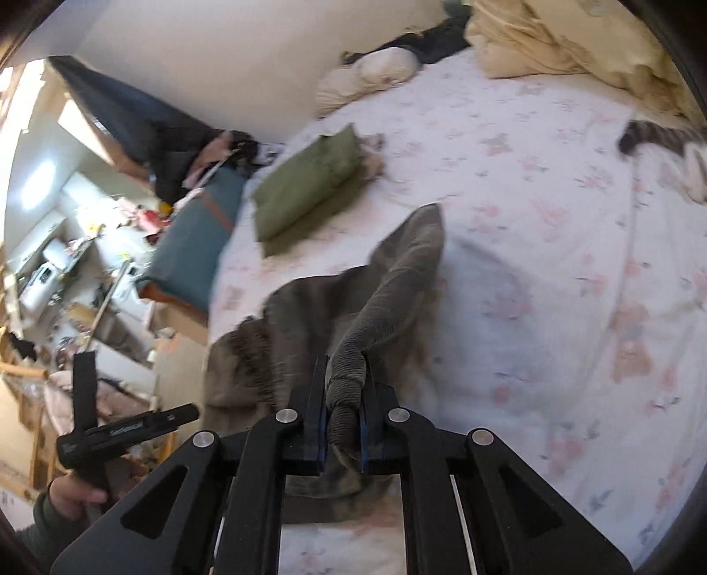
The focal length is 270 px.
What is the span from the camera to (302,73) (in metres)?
1.11

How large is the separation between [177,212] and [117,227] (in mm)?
2339

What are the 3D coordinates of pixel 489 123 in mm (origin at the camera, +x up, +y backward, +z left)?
(302, -362, -259)

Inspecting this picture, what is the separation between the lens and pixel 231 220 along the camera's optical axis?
908 mm

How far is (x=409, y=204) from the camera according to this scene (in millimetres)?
394

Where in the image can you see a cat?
[665, 135]

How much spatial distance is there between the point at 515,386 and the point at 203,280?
2.249ft

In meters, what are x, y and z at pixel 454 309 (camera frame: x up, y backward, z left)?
(-0.016, -0.262, -0.112)

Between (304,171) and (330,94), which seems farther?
(330,94)

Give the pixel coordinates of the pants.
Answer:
[380,301]

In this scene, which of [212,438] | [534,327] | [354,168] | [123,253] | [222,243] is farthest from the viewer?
[123,253]

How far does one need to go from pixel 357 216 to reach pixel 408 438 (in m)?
0.44

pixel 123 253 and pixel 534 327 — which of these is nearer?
pixel 534 327

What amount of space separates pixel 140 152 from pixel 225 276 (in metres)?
0.75

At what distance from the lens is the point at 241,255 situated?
66.7 cm

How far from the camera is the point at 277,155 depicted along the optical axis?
1.18 metres

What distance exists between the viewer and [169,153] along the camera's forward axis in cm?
95.3

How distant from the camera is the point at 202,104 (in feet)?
3.57

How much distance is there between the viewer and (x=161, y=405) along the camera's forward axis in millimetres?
1698
